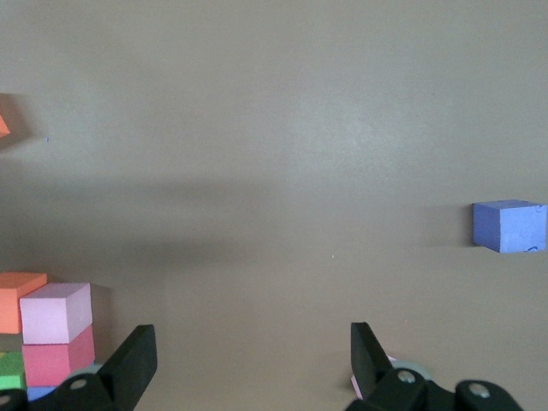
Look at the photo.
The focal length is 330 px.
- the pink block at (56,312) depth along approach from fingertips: 10.1 inches
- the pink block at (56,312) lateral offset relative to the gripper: left: 10.8 inches
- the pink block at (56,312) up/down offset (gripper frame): down: 4.2 inches
